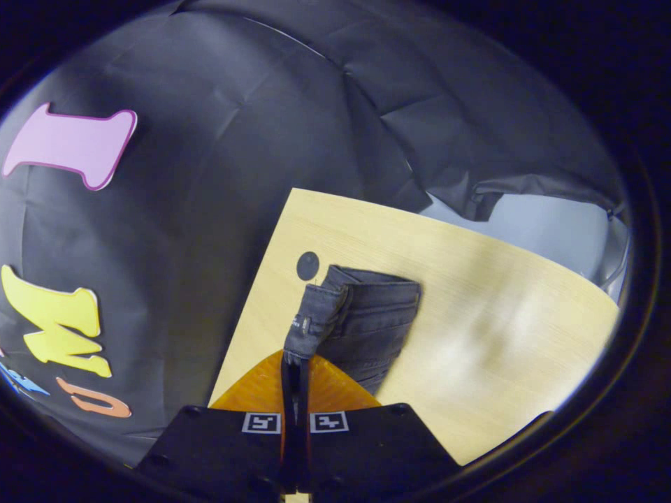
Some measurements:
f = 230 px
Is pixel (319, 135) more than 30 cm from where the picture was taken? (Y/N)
Y

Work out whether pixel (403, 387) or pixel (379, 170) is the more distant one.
pixel (379, 170)

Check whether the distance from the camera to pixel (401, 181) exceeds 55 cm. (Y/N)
Y

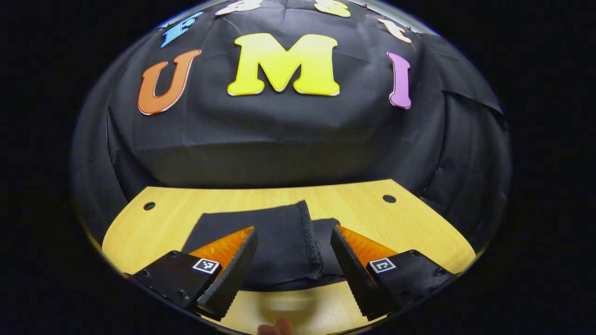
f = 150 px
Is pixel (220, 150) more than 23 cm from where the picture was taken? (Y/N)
Y

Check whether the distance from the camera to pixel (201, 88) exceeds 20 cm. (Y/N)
Y

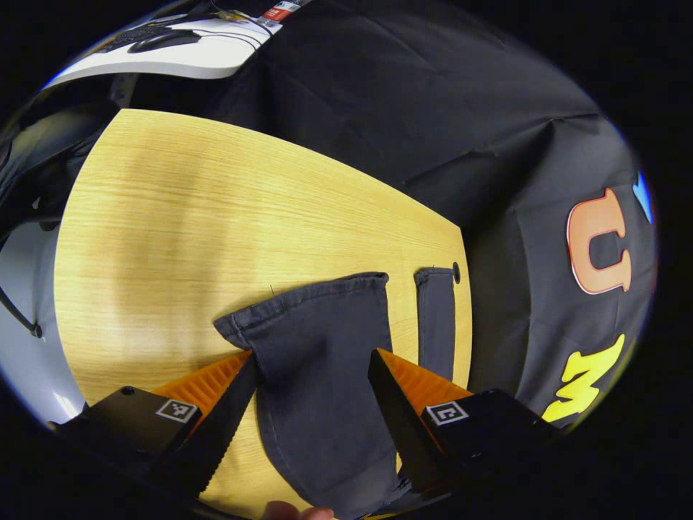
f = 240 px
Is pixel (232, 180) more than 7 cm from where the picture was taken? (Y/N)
Y

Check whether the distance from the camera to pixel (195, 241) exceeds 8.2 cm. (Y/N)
Y

